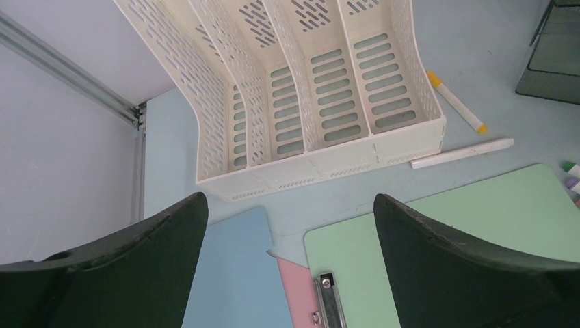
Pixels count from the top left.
distance from the surface at (418, 128) to the surface at (450, 87) is roughly 15.0 centimeters
The estimated depth of the surface at (147, 67) from the camera is 60.5 centimeters.
Measured from the camera, the surface at (111, 267) is 7.2 centimeters away.
Measured from the camera, the surface at (17, 128) is 45.3 centimeters away.
By my estimate, the surface at (450, 87) is 42.7 centimeters from the camera.
Comparing how far the surface at (418, 128) and the surface at (291, 268) are from the camera, the farther is the surface at (291, 268).
The distance from the surface at (549, 181) to the surface at (147, 67) is 69.1 centimeters.
Along the camera's viewing axis, the surface at (549, 181) is 33.7 centimeters out.
